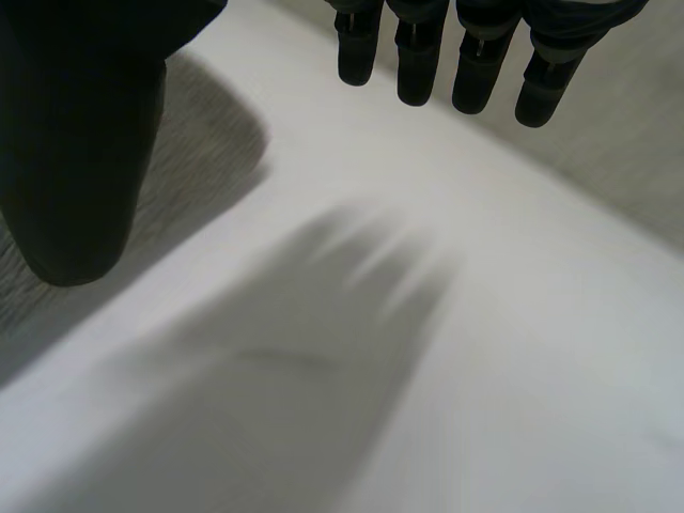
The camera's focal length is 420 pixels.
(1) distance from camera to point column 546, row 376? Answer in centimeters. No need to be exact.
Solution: 23 cm.
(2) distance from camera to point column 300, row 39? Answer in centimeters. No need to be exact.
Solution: 56 cm.
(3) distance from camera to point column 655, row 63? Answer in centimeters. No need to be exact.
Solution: 47 cm.
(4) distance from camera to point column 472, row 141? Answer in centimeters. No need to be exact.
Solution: 52 cm.
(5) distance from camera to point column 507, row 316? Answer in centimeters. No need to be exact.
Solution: 26 cm.
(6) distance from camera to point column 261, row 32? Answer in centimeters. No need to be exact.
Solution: 52 cm.
